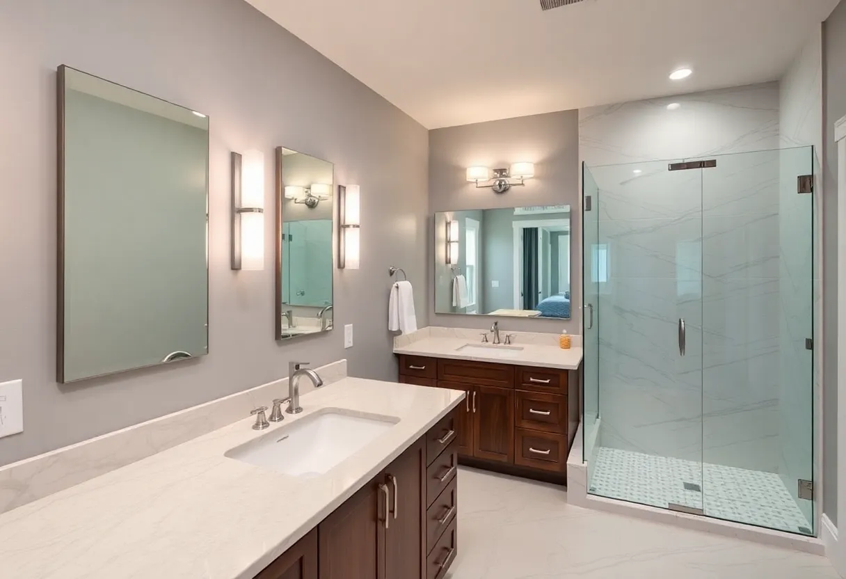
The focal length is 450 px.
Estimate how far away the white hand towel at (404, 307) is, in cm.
306.4
